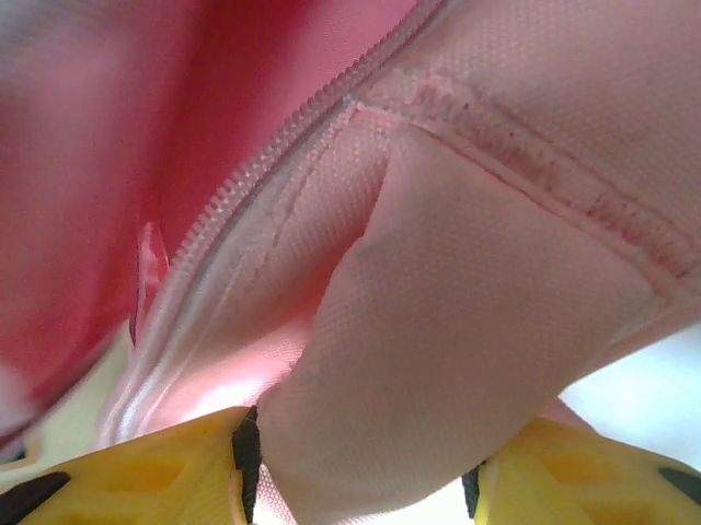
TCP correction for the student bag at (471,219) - 1 in to the right / 2 in up
